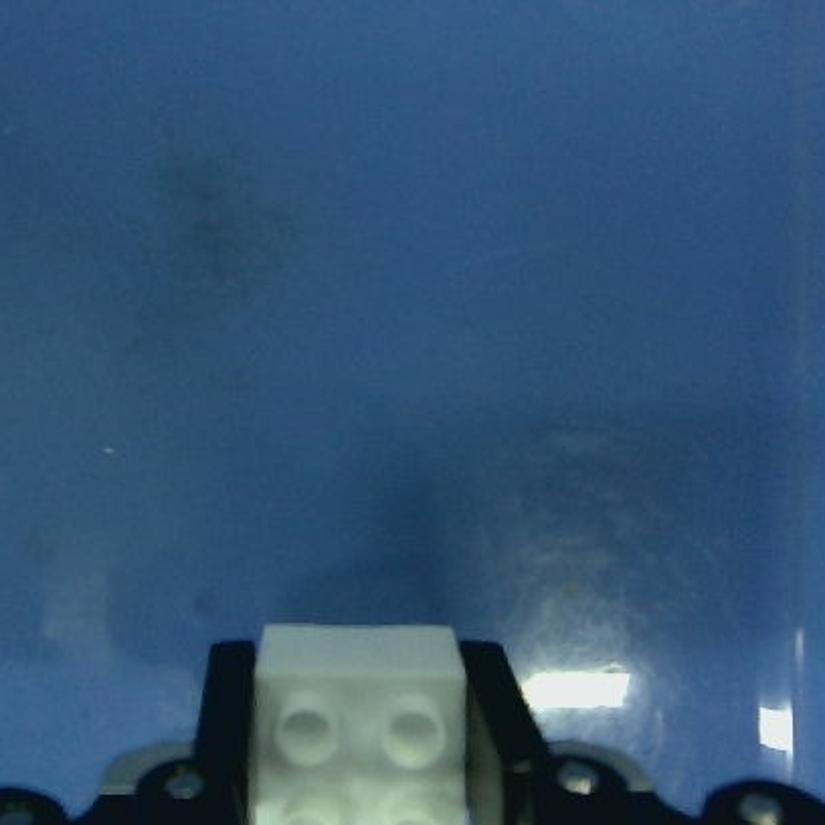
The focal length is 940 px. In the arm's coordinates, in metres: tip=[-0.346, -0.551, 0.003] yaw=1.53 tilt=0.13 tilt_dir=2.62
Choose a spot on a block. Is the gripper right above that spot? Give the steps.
Block: at (360, 704)
Where the gripper would land: (365, 689)
Gap right in the picture ≈ -0.002 m
Gap up in the picture ≈ 0.003 m
Picture right, in the arm's axes = (cos(yaw), sin(yaw)) = (cos(1.53), sin(1.53)) = (0.041, 0.999)
Picture up, in the arm's axes = (-sin(yaw), cos(yaw)) = (-0.999, 0.041)
Move = gap right · picture right + gap up · picture up = -0.002 · (0.041, 0.999) + 0.003 · (-0.999, 0.041) = (-0.003, -0.002) m
Target = tip + move = (-0.346, -0.551) + (-0.003, -0.002) = (-0.349, -0.553) m
Distance to move = √((-0.003)² + (-0.002)²) = 0.004 m
Lined up (within 0.02 m)? 0.004 < 0.02, so yes
